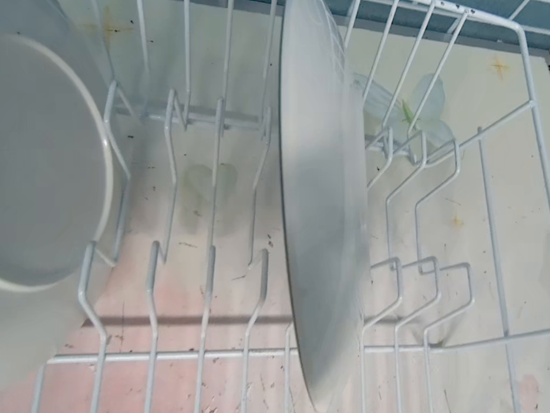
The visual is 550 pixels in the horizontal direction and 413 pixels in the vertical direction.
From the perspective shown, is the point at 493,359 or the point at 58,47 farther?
the point at 493,359

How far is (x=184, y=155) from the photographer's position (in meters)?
0.315

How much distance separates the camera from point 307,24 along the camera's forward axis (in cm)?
14.5

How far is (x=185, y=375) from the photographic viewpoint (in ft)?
0.878

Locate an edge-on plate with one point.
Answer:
(325, 191)

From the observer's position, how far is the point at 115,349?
0.268 meters

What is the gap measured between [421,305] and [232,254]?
0.501 ft

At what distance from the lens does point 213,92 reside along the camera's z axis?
33.7 cm

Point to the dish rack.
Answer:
(533, 104)

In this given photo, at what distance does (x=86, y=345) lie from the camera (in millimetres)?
268

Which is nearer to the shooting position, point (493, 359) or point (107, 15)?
point (493, 359)

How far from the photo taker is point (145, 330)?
27.3cm

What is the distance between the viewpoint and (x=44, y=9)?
224mm

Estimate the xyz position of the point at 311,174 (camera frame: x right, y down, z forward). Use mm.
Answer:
(13, -9, 130)

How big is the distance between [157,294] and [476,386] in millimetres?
247

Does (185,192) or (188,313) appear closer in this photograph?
(188,313)

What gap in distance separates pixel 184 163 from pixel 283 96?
19.7 cm

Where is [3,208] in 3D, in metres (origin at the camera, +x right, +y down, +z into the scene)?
(-0.105, 0.001, 0.188)

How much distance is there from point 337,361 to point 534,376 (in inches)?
10.22
